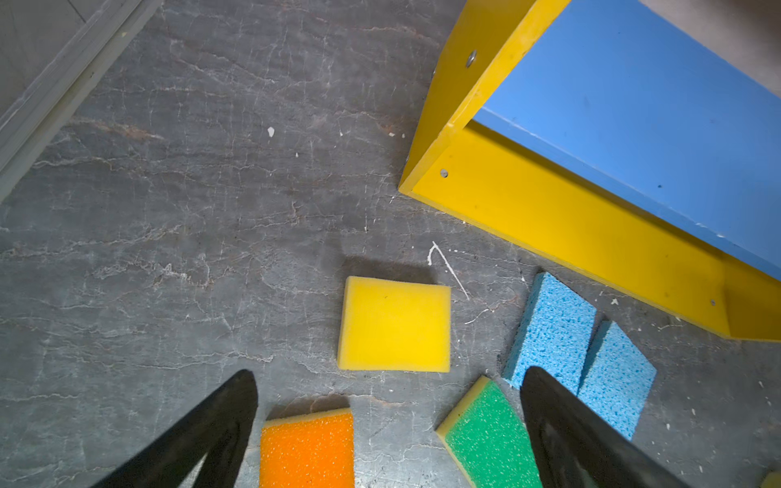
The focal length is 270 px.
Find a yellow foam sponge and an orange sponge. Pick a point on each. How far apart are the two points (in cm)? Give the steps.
Yellow foam sponge: pixel (394, 314), depth ≈ 24.0 cm
Orange sponge: pixel (305, 443), depth ≈ 20.9 cm
Offset in the image plane ≈ 10.8 cm
Depth offset = 24.0 - 20.9 = 3.1 cm
Total distance = sqrt(offset in the image plane^2 + depth offset^2) = sqrt(10.8^2 + 3.1^2) = 11.2 cm
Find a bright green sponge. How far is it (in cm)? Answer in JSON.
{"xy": [484, 434], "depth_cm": 24.6}
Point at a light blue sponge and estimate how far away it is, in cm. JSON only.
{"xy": [557, 322], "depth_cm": 30.0}
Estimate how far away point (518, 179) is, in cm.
33.8
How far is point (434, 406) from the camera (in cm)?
25.9
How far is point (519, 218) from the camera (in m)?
0.325
